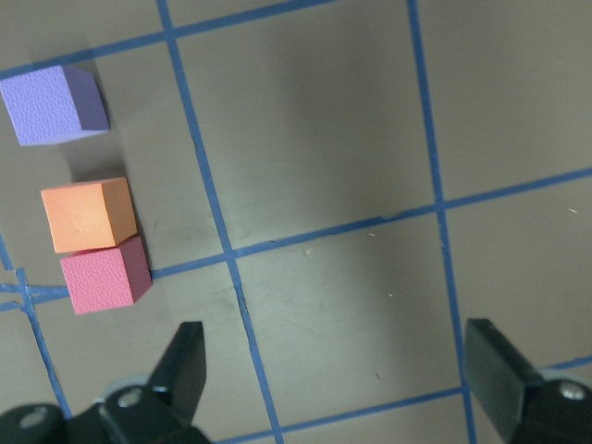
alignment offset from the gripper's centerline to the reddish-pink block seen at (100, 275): 21.5 centimetres left and 6.8 centimetres down
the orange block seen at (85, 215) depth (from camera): 40.6 centimetres
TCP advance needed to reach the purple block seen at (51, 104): 23.4 centimetres
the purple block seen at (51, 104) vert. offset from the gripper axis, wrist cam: 9.3 centimetres up
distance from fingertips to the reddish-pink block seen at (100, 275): 33.6 centimetres
